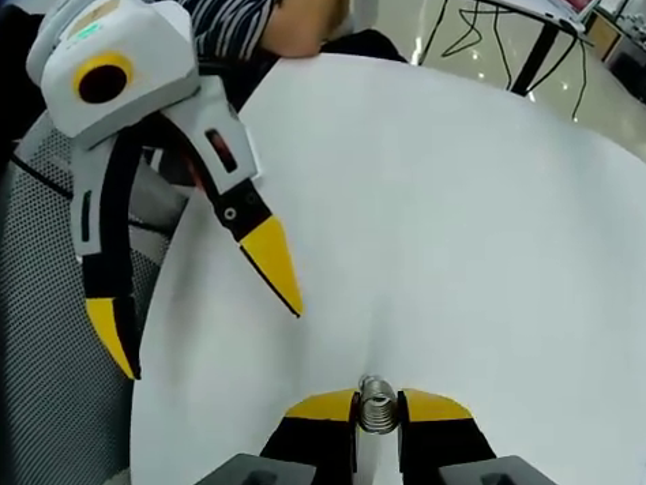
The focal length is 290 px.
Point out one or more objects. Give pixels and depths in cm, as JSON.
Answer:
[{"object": "small steel spring", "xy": [378, 406], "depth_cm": 9.5}]

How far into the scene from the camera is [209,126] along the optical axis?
0.132 meters

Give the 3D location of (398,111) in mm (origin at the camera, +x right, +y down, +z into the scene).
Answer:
(82, -154, 302)

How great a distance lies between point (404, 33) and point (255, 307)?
209.2cm

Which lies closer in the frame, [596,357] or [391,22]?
[596,357]

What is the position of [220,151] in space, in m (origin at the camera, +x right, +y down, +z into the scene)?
(-0.052, -0.045, 0.133)

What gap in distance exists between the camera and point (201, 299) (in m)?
0.221

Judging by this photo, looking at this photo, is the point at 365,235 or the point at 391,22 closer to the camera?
the point at 365,235

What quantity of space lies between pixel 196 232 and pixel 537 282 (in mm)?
314

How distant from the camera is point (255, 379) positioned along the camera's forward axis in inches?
7.54

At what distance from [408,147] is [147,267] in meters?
0.283

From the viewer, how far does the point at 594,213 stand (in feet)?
0.765

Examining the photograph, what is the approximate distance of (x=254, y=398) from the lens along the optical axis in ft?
0.607

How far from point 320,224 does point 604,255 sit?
0.318 metres

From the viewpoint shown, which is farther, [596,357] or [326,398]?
[596,357]

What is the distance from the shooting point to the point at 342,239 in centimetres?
23.5

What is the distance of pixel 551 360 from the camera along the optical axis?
0.571ft

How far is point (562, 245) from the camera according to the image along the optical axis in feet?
0.718
